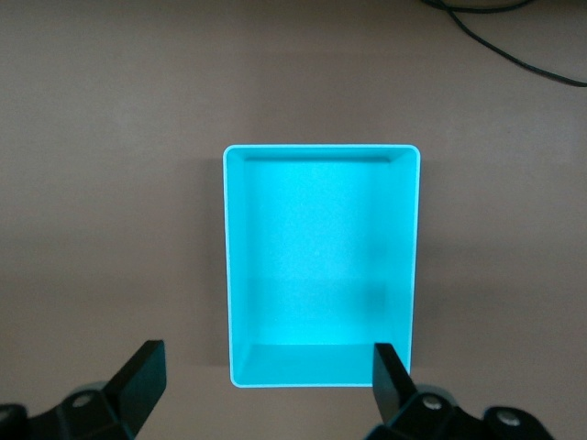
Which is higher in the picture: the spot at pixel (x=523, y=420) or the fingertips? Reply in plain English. The fingertips are higher in the picture.
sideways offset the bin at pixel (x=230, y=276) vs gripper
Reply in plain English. Measured left/right from the fingertips, the bin at pixel (x=230, y=276) sits 7.1 centimeters to the left.
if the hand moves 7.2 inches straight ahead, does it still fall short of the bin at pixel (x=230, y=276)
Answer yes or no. yes
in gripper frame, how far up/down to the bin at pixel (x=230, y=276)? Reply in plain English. The gripper's vertical error to the bin at pixel (x=230, y=276), expressed in its own frame, is 4.6 centimeters down.
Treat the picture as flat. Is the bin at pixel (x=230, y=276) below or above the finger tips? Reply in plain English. The bin at pixel (x=230, y=276) appears above the finger tips in the picture.
